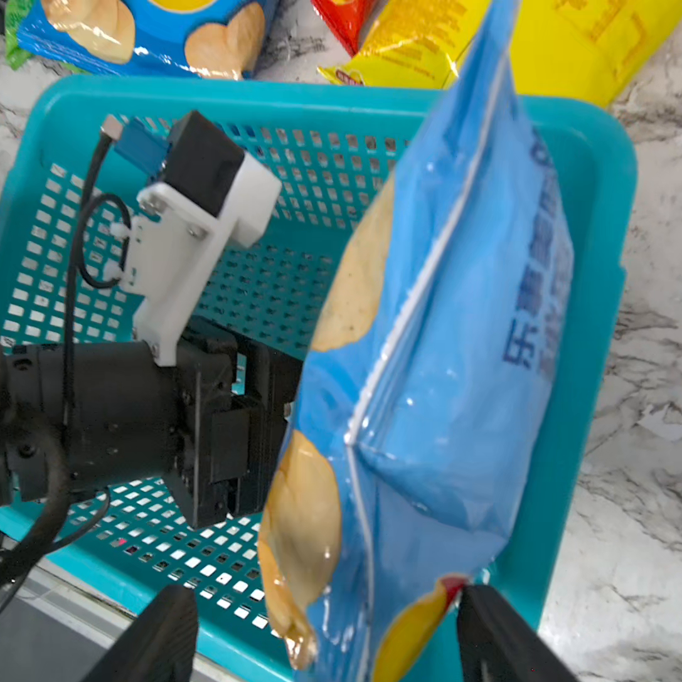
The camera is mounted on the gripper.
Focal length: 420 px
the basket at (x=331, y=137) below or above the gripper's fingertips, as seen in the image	Above.
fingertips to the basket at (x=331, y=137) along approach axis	19.0 cm.
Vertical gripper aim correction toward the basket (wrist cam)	Up.
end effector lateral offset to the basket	0.6 cm to the right.
